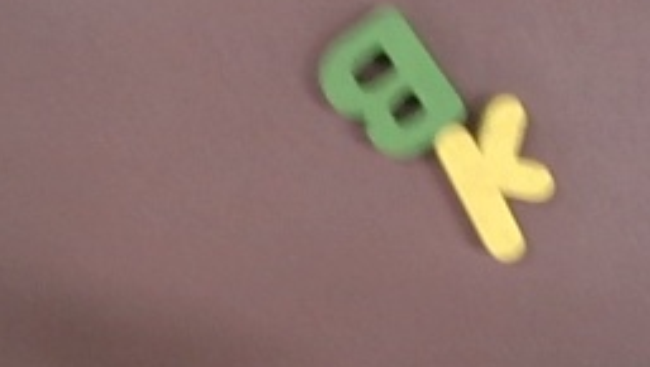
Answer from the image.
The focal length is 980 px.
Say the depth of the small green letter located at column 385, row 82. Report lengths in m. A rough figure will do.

0.22

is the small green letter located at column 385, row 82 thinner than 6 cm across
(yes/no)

Yes.

